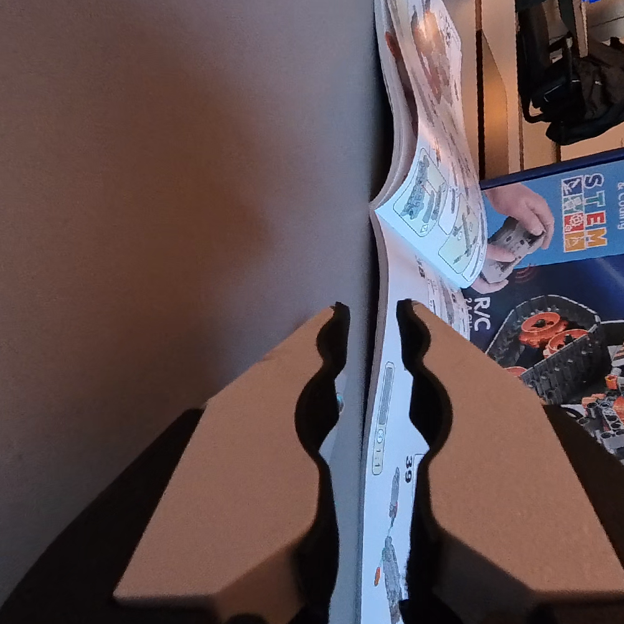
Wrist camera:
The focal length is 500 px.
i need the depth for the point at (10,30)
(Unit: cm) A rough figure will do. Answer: 11
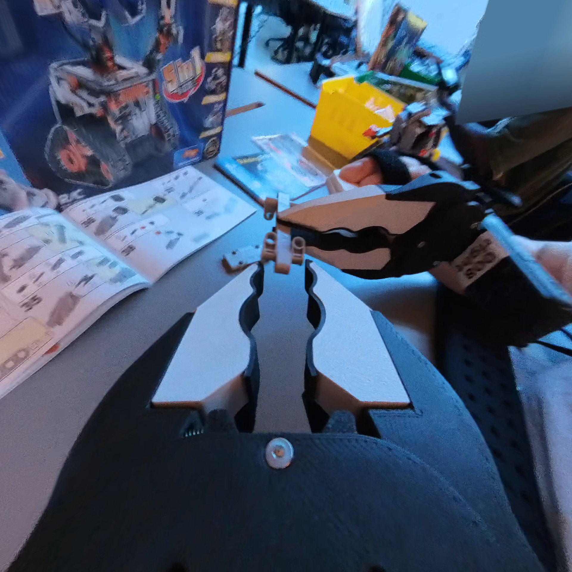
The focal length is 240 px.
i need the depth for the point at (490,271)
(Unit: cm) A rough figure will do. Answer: 17
